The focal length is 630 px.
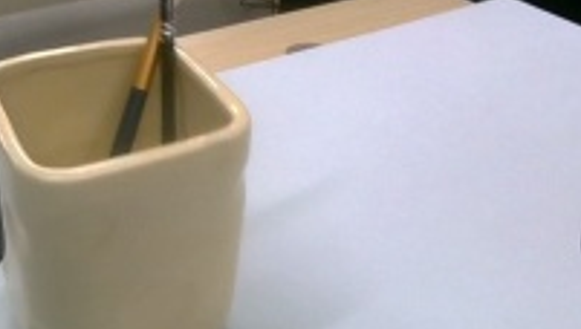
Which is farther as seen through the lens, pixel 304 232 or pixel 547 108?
pixel 547 108

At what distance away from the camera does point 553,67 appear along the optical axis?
1.756ft

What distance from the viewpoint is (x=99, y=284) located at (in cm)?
20.6

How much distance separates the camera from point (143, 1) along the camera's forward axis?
6.225 feet

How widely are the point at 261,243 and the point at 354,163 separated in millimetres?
94

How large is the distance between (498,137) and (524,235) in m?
0.10

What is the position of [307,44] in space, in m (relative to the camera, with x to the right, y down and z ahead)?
(0.015, -0.109, 0.564)

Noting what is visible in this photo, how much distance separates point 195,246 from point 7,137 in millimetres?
75

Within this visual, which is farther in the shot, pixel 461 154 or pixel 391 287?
pixel 461 154

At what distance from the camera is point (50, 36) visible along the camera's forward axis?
1.71m

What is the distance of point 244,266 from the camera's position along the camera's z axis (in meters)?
0.31

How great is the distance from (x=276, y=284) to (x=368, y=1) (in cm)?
44.1

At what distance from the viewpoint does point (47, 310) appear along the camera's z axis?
0.693ft

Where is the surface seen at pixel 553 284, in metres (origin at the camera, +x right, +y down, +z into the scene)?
(0.129, 0.058, 0.332)

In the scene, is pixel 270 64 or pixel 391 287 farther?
pixel 270 64

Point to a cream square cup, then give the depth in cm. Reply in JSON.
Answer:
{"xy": [114, 217], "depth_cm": 19.3}

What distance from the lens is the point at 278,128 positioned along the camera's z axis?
41.3cm

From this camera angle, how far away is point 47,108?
0.24 m
